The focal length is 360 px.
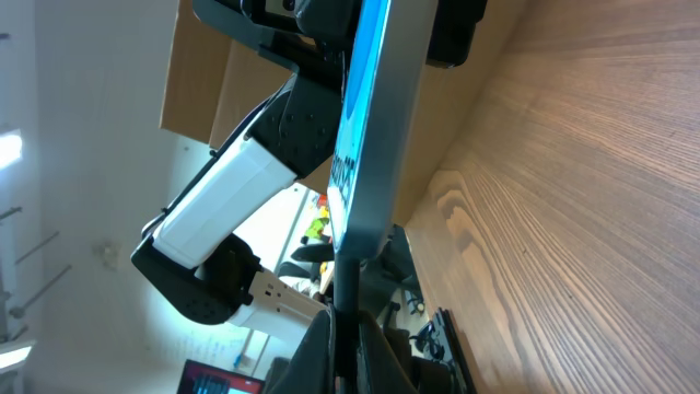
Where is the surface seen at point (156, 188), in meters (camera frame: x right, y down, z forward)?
(-1.383, -0.052, 2.575)

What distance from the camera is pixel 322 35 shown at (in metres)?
0.137

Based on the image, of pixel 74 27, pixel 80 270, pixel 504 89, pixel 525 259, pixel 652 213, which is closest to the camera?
pixel 652 213

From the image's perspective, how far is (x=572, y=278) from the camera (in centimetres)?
41.1

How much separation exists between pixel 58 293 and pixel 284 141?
3.462 m

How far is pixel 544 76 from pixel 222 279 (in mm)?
617

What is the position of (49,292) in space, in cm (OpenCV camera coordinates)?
(-234.2, 76.3, 276.9)

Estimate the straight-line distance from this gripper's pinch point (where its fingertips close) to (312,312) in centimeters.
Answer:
36.1

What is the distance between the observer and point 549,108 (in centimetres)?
56.9

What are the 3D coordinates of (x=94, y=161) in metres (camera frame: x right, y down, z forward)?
(-1.780, -0.244, 2.483)

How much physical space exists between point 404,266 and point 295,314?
123.0 centimetres

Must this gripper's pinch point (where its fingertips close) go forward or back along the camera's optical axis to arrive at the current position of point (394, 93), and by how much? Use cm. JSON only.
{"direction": "back", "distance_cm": 4.1}

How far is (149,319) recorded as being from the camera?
2.919 meters

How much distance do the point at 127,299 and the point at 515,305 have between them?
3.184 metres

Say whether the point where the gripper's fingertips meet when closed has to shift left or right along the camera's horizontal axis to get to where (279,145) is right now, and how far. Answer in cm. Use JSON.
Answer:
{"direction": "left", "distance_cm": 5.0}

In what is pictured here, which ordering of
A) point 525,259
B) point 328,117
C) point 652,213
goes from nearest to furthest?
point 328,117, point 652,213, point 525,259

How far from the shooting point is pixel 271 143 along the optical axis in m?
0.267

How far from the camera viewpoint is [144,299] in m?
2.862

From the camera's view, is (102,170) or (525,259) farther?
(102,170)

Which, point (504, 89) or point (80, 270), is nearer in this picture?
point (504, 89)

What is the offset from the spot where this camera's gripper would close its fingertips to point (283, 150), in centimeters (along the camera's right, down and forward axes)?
(-4.7, -6.9, 17.3)

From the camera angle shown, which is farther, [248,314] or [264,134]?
[248,314]

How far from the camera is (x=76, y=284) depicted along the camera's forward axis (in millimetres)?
2776

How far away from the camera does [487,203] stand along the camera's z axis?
650 millimetres

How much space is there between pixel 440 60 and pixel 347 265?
104 millimetres

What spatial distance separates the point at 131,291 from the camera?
282.9 cm

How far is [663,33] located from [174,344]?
349.5 cm
